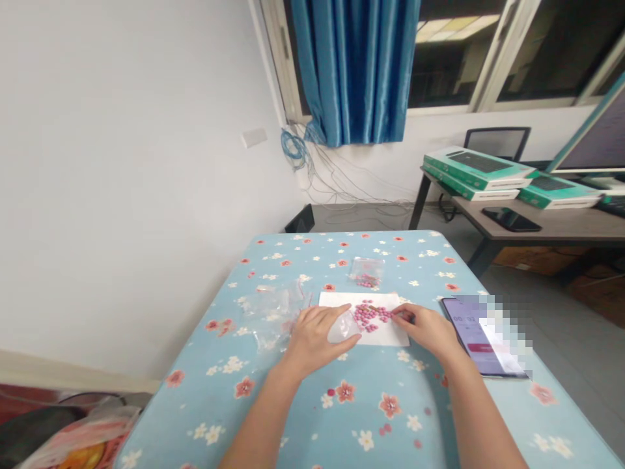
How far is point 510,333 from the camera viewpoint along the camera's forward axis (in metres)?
0.317

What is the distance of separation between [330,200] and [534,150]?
173.4cm

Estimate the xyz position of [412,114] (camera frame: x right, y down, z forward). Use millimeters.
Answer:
(787, -1255, 1569)

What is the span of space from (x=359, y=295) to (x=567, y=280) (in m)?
1.379

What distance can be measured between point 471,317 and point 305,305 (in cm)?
31.7

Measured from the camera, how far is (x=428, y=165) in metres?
0.989

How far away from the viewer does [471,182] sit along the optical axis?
0.692 meters

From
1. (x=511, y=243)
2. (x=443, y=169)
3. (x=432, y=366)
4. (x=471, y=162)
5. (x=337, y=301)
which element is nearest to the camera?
(x=432, y=366)

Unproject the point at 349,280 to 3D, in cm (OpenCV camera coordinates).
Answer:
(9.1, 14.6, 48.8)

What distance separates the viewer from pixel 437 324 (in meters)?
0.313

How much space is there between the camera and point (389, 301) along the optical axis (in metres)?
0.420

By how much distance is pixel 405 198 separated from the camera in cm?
210.4

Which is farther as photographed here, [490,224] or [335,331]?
[490,224]

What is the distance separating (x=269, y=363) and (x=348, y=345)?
147 mm

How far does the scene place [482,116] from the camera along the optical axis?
5.026 feet

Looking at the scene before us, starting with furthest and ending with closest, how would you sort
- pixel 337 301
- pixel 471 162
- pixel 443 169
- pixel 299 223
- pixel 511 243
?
pixel 299 223 → pixel 443 169 → pixel 471 162 → pixel 511 243 → pixel 337 301

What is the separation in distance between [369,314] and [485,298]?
252mm

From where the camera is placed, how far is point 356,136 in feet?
5.353

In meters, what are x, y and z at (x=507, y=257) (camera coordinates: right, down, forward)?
(1.222, 0.192, 1.184)

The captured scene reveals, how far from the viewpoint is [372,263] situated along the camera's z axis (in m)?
0.523

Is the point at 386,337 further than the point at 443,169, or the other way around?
the point at 443,169

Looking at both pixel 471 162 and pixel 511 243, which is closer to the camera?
pixel 511 243

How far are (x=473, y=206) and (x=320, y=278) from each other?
582 mm
